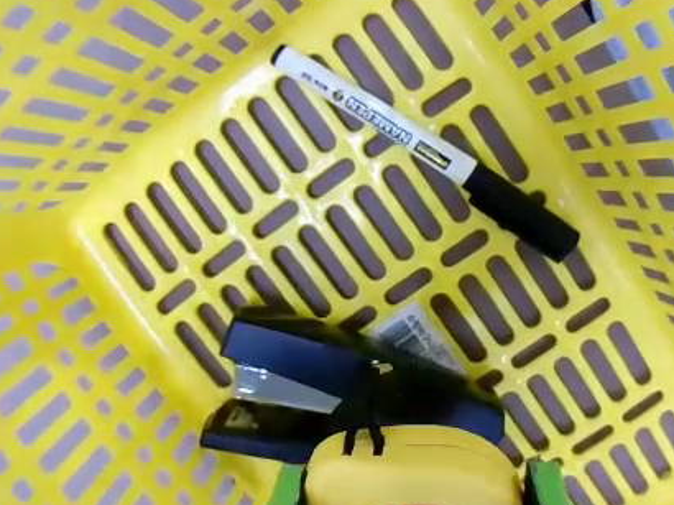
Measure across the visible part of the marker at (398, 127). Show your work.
Actual size ~ 14.4 cm
Opposite edges: (282, 46), (571, 250)
Size in pixels = sqrt((571 - 282)**2 + (250 - 46)**2) = 354 px
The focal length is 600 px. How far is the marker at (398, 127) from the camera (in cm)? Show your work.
Depth = focal length * actual size / size in pixels = 600 * 14.4 / 354 = 24.4 cm
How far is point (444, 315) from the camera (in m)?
0.259
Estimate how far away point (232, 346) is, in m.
0.240
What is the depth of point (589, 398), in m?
0.265
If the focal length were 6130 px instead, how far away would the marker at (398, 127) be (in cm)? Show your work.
Depth = focal length * actual size / size in pixels = 6130 * 14.4 / 354 = 249.4 cm
